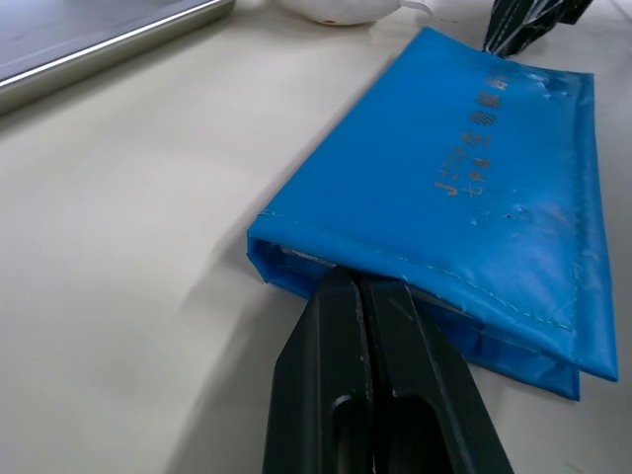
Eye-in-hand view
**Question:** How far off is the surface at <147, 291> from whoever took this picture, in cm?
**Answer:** 10.4 centimeters

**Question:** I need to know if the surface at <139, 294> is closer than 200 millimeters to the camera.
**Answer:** Yes

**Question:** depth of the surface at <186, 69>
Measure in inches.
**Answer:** 7.5 inches

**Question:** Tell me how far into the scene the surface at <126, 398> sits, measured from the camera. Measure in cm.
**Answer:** 8.5 centimeters

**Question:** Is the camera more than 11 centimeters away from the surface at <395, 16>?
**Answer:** Yes

